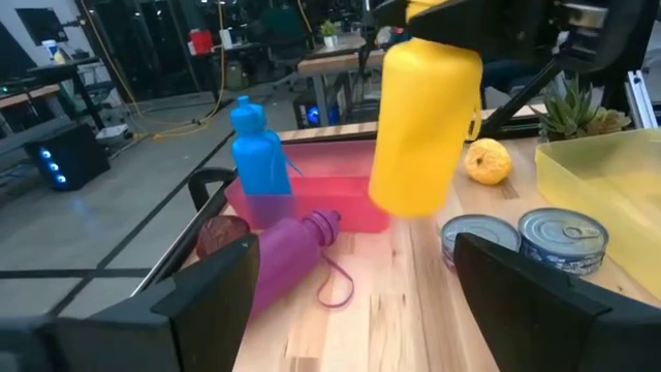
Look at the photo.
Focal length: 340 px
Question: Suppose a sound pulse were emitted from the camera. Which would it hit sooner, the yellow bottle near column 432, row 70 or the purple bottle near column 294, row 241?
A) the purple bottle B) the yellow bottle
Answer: B)

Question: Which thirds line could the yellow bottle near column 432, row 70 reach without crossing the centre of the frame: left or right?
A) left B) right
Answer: B)

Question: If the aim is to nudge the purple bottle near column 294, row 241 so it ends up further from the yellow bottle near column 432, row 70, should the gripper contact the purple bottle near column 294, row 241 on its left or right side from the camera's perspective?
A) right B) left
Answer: A)

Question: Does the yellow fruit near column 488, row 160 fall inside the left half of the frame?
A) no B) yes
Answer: A)

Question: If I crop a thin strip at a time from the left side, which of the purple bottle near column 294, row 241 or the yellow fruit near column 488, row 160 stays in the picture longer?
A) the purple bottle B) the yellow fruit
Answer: B)

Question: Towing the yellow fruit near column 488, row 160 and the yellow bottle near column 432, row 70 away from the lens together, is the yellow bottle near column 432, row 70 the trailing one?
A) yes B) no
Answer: A)

